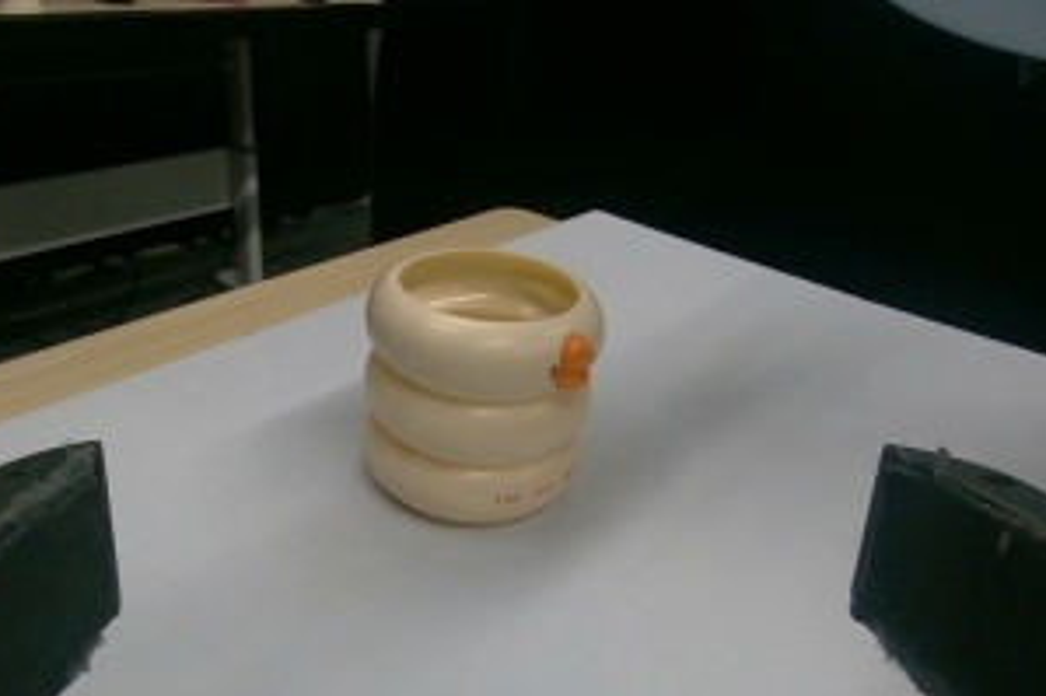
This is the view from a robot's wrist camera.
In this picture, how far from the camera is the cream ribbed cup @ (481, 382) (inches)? 11.7 in
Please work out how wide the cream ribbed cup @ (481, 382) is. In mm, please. 95 mm
